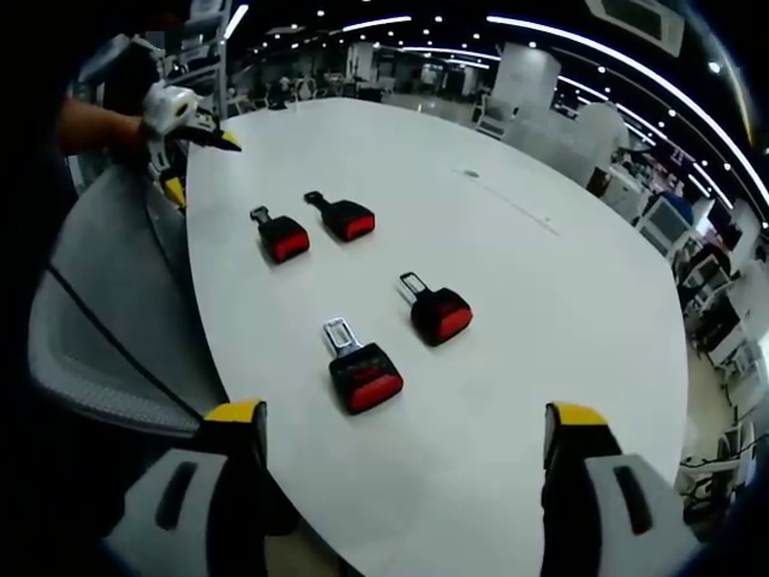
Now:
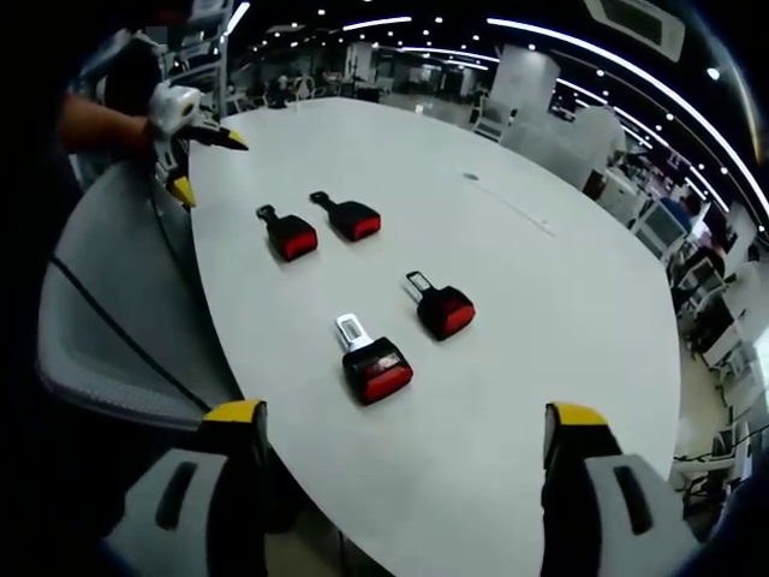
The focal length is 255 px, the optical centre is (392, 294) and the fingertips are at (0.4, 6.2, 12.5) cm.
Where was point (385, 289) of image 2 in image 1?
[377, 291]
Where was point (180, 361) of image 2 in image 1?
[170, 368]
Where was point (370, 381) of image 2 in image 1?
[358, 390]
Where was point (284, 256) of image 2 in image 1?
[275, 258]
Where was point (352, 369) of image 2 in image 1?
[339, 377]
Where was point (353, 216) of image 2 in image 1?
[347, 216]
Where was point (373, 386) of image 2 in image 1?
[360, 395]
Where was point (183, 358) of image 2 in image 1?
[173, 365]
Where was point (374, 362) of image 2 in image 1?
[362, 370]
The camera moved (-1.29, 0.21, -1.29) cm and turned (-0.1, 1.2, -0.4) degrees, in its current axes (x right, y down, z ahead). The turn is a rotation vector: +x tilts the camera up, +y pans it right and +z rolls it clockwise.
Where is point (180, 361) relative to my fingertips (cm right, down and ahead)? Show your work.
Same point in image 1: (170, 368)
Lens distortion: too large to triangulate
Depth by eye ≈ 17.9 cm
Right of the camera ≈ -20.9 cm
Down from the camera ≈ 6.6 cm
Offset = (right, down, depth) - fingertips = (-20.9, 6.6, 17.9) - (0.4, 6.2, 12.5) = (-21.3, 0.4, 5.4) cm
Between the fingers? no
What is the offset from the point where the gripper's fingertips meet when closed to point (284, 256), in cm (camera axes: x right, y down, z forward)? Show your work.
Same point in image 1: (275, 258)
Lens distortion: too large to triangulate
Depth by eye ≈ 29.4 cm
Right of the camera ≈ -13.5 cm
Down from the camera ≈ -4.7 cm
Offset = (right, down, depth) - fingertips = (-13.5, -4.7, 29.4) - (0.4, 6.2, 12.5) = (-13.9, -10.9, 16.9) cm
Between the fingers? no
